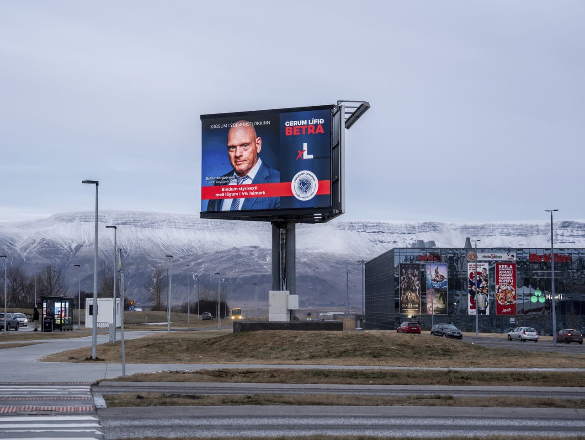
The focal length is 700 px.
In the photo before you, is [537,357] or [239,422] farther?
[537,357]

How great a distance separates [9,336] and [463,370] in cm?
4936

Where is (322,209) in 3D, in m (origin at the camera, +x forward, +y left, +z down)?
(43.62, -1.86, -0.67)

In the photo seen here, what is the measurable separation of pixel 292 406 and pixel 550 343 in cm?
5469

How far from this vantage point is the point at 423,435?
1421 centimetres

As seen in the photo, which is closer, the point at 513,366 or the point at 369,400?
the point at 369,400

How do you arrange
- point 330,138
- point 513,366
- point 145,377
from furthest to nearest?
point 330,138, point 513,366, point 145,377

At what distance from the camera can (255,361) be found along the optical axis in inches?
1403

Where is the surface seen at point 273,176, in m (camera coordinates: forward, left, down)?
(44.88, 1.24, -2.79)

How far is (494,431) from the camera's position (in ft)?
48.8

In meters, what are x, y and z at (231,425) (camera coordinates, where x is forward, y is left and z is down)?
(15.37, 1.34, 4.49)

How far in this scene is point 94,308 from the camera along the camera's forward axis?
3712 centimetres

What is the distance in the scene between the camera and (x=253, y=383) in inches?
956

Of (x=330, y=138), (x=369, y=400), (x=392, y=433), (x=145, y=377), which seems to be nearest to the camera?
(x=392, y=433)

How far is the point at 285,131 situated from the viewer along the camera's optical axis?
4525 cm

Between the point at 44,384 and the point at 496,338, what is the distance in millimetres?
64796

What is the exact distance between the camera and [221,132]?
154 ft

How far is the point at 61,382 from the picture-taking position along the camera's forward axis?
24.4 meters

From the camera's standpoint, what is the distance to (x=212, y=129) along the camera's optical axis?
4728cm

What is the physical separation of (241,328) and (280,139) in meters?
13.1

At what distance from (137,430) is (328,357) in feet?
73.9

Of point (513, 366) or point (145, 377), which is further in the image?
point (513, 366)

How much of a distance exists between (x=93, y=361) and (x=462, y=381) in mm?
18912
